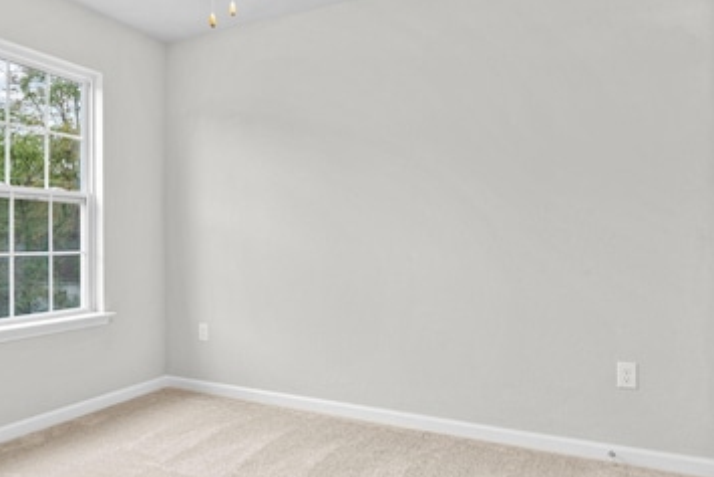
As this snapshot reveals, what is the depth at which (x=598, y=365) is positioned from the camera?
3269 millimetres

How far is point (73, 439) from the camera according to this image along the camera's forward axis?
3044mm

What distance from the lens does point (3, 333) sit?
2.92 m

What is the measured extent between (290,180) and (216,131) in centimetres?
70

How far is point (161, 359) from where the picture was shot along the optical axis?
4256mm

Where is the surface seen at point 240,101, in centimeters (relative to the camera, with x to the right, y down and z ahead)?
(-82, -94, 406)

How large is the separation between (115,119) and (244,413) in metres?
2.11

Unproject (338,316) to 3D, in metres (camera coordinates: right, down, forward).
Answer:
(-0.14, 0.49, 3.78)

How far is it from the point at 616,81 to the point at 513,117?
0.48 m

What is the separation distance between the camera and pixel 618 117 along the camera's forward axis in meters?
3.22

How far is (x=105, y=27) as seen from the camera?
369 centimetres

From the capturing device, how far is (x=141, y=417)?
350 cm

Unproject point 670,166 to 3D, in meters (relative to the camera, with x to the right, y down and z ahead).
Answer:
(1.42, -0.33, 3.15)

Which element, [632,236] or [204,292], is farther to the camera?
[204,292]

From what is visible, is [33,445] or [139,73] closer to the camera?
[33,445]

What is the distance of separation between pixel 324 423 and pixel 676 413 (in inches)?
69.1

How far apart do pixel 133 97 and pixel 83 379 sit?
1.93 m

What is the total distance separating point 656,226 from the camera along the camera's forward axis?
10.4ft

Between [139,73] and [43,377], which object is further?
[139,73]

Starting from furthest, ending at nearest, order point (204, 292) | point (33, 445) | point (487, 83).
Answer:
point (204, 292)
point (487, 83)
point (33, 445)

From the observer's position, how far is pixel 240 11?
377 centimetres

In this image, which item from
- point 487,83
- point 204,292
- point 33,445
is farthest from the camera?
point 204,292

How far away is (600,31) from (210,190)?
8.13 ft
